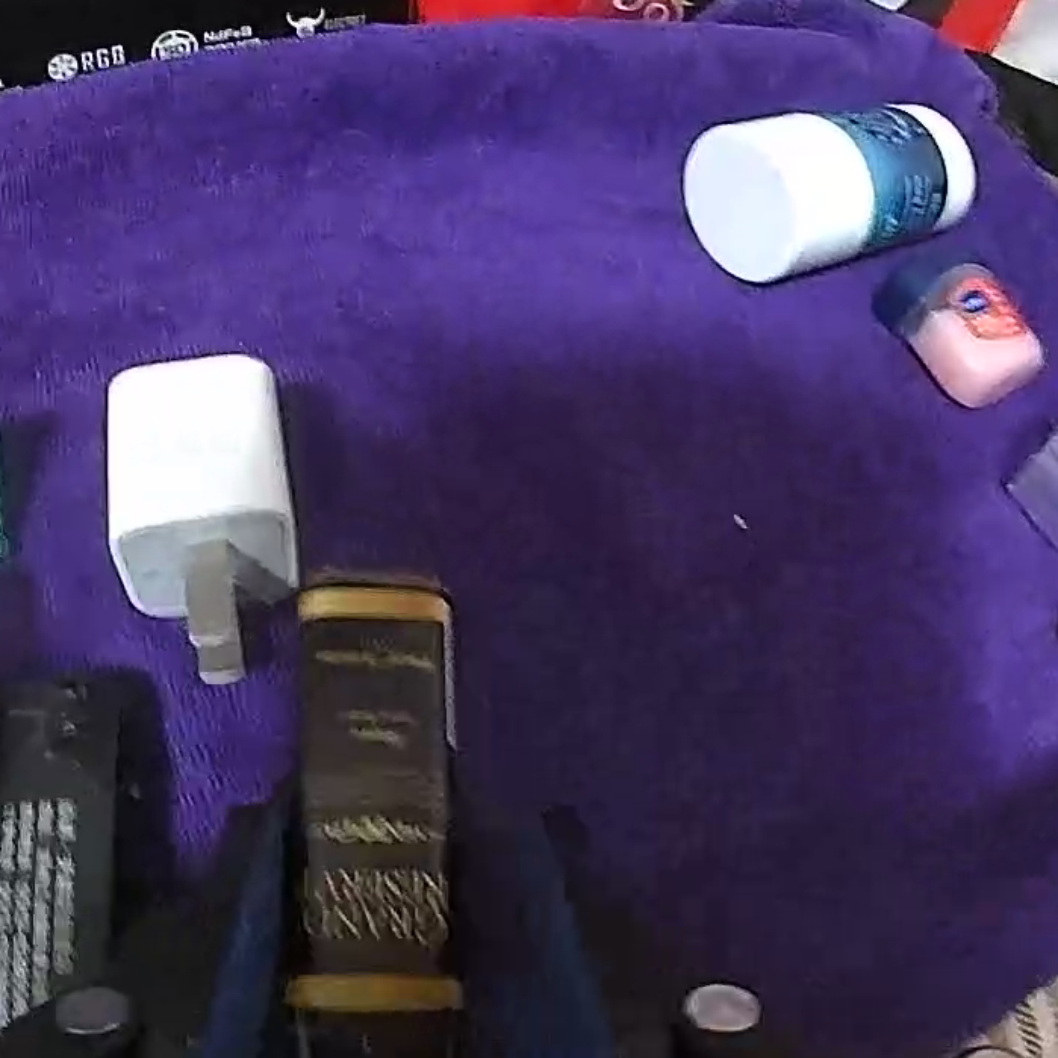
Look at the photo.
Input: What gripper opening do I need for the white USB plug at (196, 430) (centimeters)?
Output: 2.5
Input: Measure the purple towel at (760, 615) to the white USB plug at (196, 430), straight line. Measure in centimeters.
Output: 9.7
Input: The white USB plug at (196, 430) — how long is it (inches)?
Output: 1.9
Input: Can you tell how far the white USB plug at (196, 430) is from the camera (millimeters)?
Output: 129
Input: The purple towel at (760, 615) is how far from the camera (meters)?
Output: 0.152
